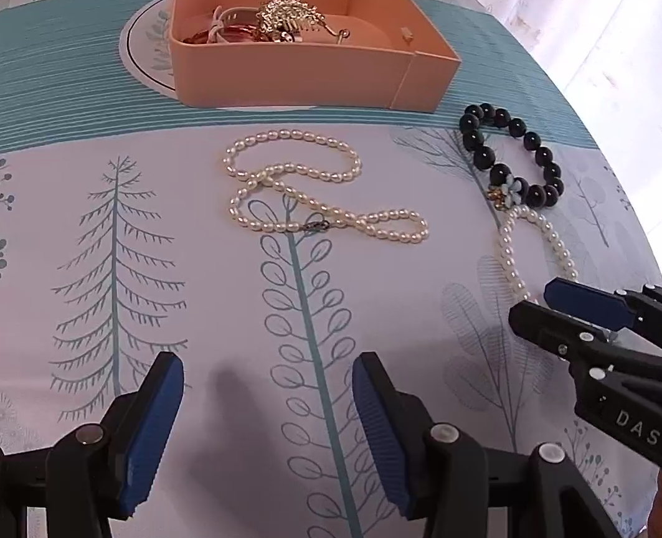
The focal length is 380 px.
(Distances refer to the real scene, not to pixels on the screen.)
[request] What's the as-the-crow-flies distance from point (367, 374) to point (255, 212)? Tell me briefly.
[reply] 10.6 cm
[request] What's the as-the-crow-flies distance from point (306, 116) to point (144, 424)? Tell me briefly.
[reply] 19.4 cm
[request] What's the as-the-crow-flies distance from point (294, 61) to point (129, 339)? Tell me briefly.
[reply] 16.6 cm
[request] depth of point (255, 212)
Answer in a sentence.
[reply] That's 18.3 cm.
